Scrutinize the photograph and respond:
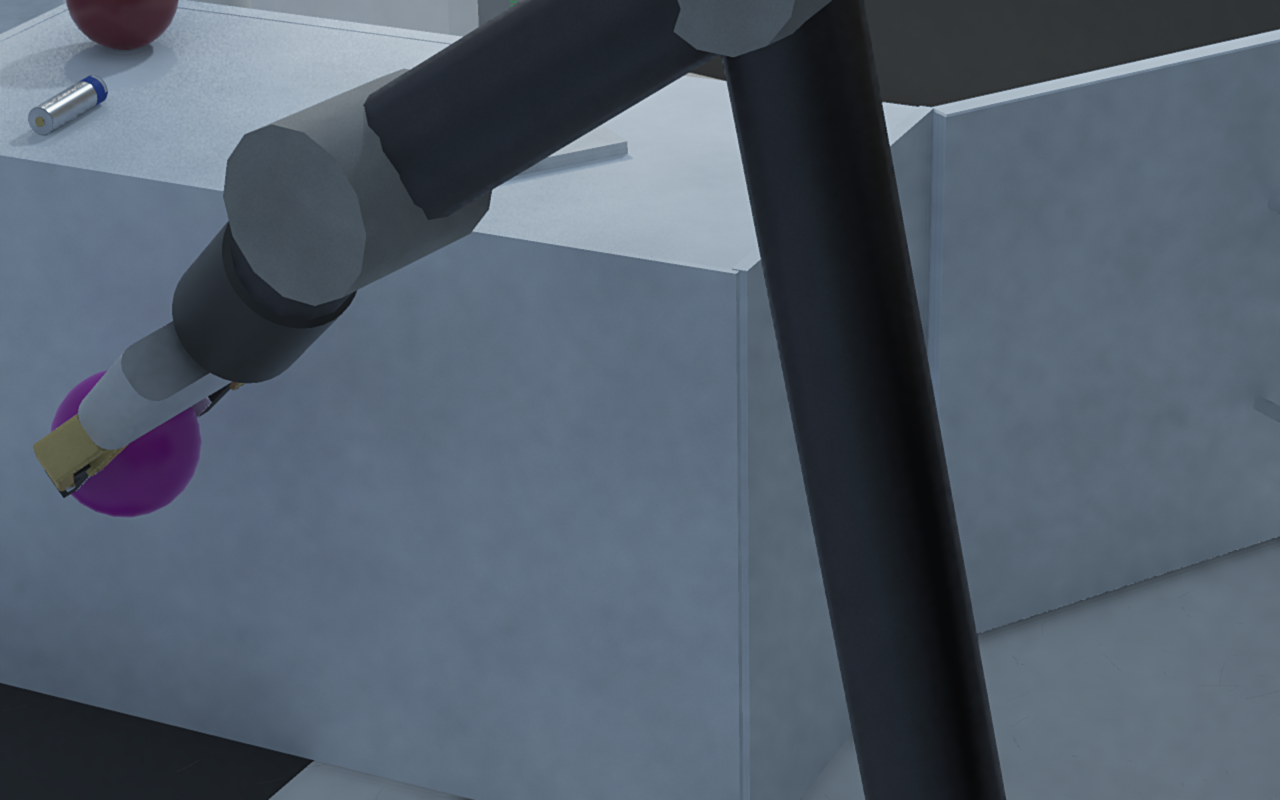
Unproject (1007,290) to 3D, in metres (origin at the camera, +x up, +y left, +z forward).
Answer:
(0.054, -0.182, 1.490)

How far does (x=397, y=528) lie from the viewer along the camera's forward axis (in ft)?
4.557

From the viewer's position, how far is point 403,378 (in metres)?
1.353

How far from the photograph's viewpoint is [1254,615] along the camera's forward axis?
158.5cm

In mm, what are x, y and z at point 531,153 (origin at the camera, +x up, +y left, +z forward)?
(87, 38, 1062)

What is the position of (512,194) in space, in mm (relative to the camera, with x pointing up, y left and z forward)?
(92, 57, 1345)

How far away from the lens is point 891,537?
3.515 feet

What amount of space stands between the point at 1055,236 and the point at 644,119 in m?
0.219

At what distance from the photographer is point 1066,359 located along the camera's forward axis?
1.527 metres

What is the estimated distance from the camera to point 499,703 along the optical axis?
1.403 m

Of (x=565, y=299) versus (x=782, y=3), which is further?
(x=565, y=299)

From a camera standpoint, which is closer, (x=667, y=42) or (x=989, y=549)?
(x=667, y=42)

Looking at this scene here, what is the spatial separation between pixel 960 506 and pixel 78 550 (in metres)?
0.442

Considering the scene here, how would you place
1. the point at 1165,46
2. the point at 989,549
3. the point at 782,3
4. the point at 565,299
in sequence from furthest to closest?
the point at 1165,46
the point at 989,549
the point at 565,299
the point at 782,3

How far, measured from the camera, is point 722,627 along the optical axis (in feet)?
4.364

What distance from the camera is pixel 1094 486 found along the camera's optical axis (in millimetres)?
1570

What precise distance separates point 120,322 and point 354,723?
0.223 metres

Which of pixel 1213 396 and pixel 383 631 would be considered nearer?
pixel 383 631

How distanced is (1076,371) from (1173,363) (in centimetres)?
6.5

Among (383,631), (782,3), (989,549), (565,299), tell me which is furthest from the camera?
(989,549)

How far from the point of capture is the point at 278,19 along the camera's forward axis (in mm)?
1588

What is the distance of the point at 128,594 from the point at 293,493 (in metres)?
0.126

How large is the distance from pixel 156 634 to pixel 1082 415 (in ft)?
1.585
